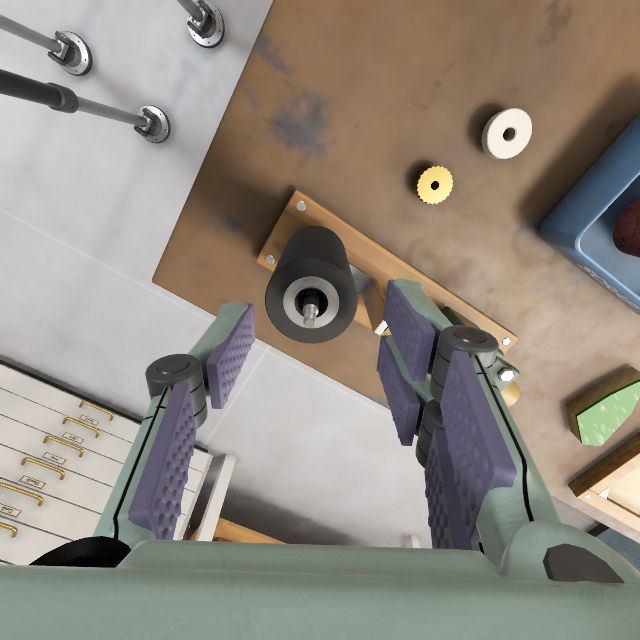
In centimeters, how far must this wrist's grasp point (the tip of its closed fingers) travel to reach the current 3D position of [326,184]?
18.7

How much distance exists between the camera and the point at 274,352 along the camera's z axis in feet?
4.30

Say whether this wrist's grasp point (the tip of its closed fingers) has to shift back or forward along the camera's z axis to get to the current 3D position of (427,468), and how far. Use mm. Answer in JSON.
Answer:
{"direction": "back", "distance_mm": 32}

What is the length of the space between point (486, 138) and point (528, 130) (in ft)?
0.10

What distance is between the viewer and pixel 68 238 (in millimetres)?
1127

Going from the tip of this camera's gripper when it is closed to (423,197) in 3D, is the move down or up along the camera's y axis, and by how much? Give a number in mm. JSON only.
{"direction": "up", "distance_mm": 106}

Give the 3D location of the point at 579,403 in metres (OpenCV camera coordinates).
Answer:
(0.279, 0.090, 0.354)

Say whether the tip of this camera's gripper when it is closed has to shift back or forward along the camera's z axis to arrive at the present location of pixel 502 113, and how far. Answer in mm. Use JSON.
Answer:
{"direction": "forward", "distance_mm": 104}

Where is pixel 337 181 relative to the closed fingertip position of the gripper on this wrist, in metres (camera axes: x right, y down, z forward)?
(0.015, -0.123, 0.141)

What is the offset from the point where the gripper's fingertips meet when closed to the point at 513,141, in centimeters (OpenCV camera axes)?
(14.3, -14.0, 11.2)

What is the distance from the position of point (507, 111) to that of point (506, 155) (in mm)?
29

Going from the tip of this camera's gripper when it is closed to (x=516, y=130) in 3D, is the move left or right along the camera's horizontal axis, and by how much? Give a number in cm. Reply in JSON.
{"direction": "right", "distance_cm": 14.3}

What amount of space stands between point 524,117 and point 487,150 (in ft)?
0.10

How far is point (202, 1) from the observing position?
80.6 centimetres

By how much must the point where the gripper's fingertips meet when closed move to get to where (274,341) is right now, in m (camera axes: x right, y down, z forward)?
(-0.045, 0.013, 0.205)

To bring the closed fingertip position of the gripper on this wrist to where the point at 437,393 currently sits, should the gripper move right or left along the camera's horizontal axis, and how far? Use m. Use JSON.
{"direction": "right", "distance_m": 0.034}

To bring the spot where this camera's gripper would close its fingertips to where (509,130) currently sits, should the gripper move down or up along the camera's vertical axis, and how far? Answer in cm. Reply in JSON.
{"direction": "up", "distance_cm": 15.0}

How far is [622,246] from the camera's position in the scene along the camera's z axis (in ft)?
0.92

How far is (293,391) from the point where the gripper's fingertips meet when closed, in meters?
1.30

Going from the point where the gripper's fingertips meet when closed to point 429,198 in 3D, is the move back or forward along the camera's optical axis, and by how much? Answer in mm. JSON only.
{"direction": "forward", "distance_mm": 132}
